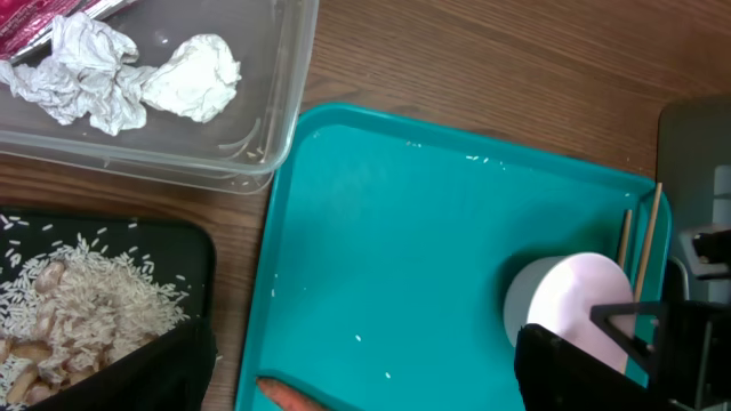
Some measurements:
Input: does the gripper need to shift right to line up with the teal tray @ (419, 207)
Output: Yes
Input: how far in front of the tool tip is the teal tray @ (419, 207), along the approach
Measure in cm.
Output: 22.5 cm
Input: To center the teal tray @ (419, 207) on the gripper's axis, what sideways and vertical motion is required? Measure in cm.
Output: Right 4.6 cm; down 7.3 cm
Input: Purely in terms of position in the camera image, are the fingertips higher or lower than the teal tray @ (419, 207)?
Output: Lower
